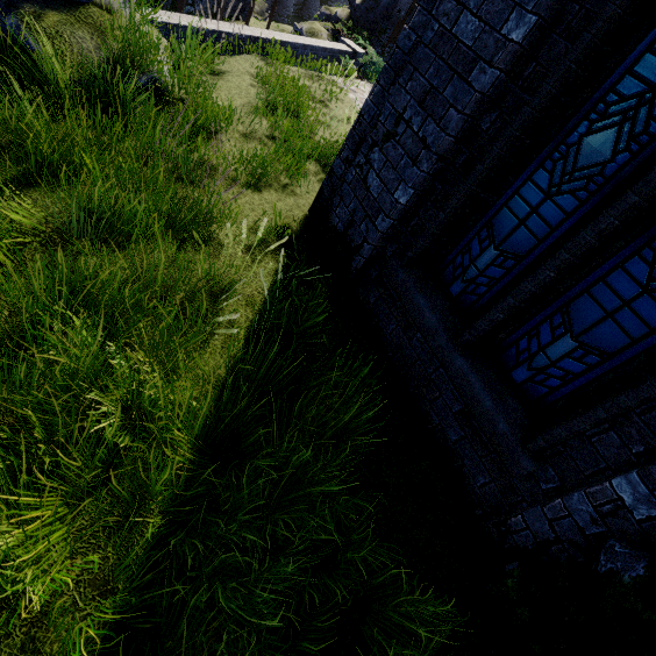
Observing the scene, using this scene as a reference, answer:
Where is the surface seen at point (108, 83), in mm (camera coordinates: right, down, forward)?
(-2699, -3015, 4614)

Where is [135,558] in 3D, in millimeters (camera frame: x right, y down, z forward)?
(-1143, 1371, 2242)

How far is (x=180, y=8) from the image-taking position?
18585mm

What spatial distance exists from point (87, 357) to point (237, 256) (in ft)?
5.69

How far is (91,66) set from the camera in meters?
4.43

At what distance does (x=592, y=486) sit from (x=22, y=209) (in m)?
4.92

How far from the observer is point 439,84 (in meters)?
3.30

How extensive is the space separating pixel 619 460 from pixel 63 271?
4294 mm

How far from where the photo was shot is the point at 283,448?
279 cm

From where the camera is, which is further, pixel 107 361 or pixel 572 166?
pixel 572 166

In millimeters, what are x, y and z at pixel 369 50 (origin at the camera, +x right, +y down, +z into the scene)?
(1542, -10362, 13805)

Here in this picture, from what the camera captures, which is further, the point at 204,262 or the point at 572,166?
the point at 204,262

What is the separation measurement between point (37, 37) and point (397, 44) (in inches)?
155

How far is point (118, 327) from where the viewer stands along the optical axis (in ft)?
9.61

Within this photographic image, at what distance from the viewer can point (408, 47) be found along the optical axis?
378 cm

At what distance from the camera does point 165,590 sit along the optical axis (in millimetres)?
2048

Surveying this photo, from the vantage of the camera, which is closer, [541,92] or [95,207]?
[541,92]

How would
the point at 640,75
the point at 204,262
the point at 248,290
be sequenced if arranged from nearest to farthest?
the point at 640,75, the point at 204,262, the point at 248,290

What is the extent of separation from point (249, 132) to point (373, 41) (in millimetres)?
23464

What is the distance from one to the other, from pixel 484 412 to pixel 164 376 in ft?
8.65

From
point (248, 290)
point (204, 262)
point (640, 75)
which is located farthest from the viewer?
point (248, 290)

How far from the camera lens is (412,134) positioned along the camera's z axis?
3.57 m

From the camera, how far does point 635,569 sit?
2.20 m
